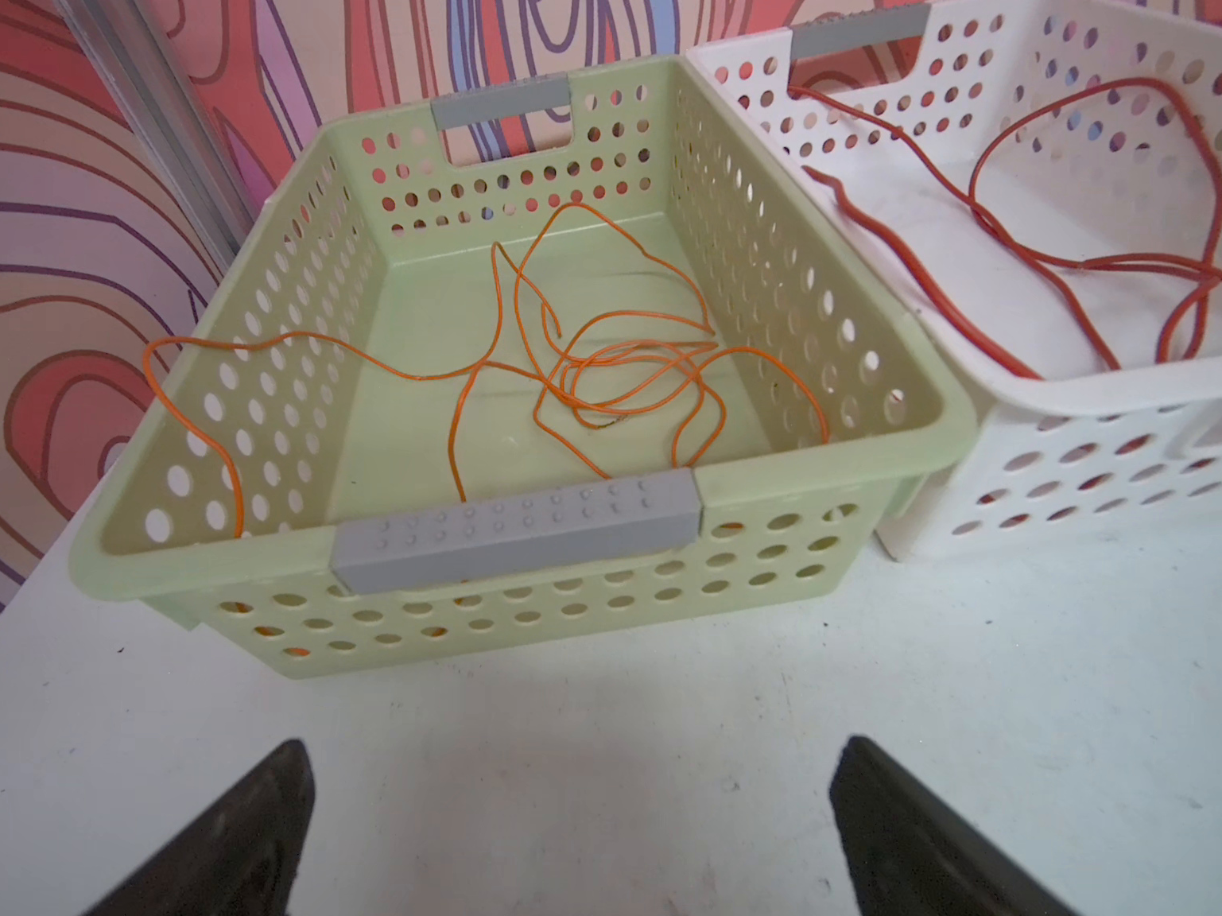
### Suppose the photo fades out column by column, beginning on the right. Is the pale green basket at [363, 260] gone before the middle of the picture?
no

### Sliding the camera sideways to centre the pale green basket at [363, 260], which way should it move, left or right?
left

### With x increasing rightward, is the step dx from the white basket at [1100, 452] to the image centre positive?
no

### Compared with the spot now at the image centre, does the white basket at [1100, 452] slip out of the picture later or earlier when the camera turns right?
later

